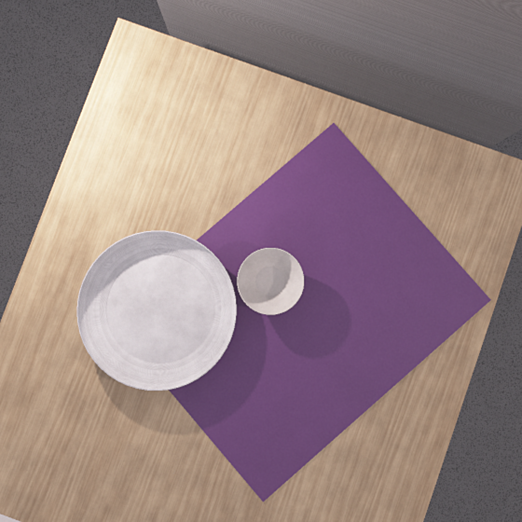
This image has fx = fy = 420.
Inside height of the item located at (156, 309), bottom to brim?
about 3.1 centimetres

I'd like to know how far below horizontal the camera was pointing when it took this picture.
about 87 degrees

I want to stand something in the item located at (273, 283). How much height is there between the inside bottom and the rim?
about 4.2 centimetres

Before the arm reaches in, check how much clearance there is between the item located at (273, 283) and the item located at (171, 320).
about 1.0 centimetres

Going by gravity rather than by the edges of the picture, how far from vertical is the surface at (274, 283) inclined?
about 90 degrees

